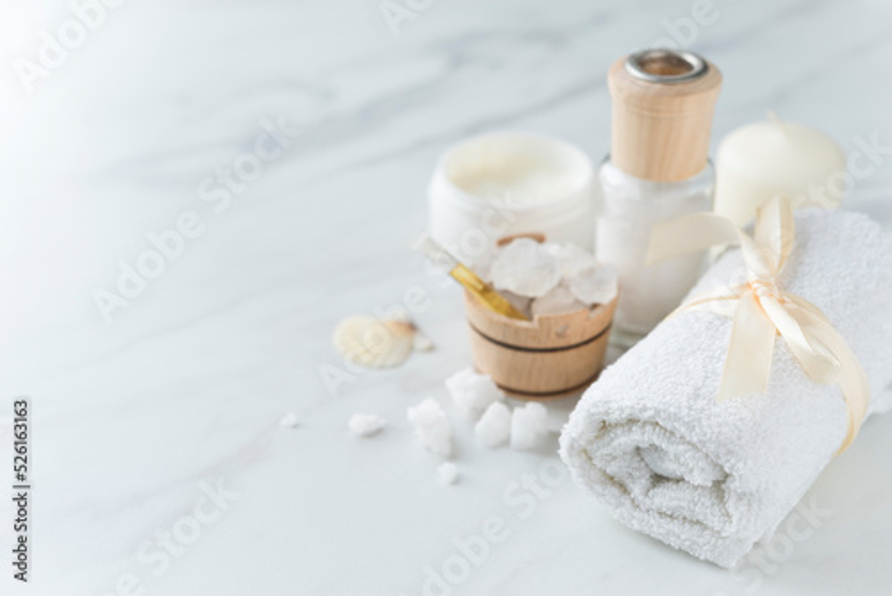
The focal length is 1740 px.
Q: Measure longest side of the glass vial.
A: ~12.3 centimetres.
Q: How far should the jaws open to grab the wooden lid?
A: ~5.3 centimetres.
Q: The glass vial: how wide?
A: ~4.8 centimetres.
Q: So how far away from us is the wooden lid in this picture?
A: ~69.8 centimetres.
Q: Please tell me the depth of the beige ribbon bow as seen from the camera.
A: ~65.8 centimetres.
